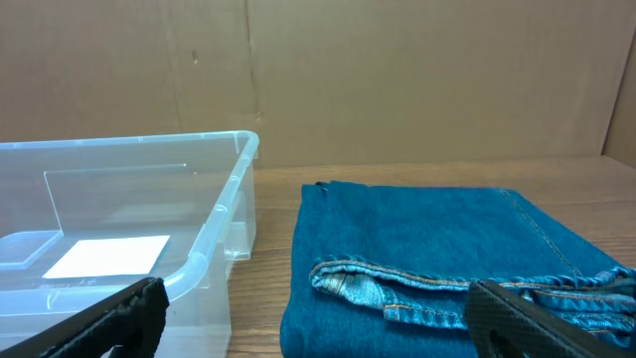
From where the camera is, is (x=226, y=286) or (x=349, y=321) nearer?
(x=349, y=321)

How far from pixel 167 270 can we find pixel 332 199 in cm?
20.9

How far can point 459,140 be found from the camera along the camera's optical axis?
24.55 inches

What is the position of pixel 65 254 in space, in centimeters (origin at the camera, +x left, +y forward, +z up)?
(32.0, 40.9, -9.8)

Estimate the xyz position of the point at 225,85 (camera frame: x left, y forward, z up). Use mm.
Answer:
(163, 584, 168)

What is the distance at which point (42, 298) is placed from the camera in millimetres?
169

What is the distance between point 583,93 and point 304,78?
1.693ft

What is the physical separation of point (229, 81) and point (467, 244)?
469 mm

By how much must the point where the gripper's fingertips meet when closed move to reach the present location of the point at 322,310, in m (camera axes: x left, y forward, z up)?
(-0.006, 0.168, -0.074)

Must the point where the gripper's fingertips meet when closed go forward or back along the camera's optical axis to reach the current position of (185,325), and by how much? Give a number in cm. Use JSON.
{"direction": "forward", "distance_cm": 11.0}

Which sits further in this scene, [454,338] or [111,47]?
[111,47]

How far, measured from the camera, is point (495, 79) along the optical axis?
0.580 metres

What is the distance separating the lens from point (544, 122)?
0.610m

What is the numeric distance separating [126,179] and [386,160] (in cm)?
44.8

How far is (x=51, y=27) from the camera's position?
0.545 metres

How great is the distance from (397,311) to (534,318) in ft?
0.652

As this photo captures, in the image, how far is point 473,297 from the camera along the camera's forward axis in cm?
9.2

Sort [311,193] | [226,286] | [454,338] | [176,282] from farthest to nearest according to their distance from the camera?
[311,193] → [226,286] → [454,338] → [176,282]

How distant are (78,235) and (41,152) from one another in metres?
0.119

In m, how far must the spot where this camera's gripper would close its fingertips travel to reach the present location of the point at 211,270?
0.135

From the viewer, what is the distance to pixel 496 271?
0.293 m

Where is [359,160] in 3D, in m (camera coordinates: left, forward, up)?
(-0.087, 0.641, 0.034)

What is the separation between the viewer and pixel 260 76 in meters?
0.578

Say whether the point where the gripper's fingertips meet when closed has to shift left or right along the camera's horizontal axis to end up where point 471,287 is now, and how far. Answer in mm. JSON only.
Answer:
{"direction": "right", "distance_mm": 47}

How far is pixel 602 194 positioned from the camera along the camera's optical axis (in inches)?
19.60

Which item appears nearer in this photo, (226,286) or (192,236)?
(226,286)

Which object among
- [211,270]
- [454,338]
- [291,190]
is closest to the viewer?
[211,270]
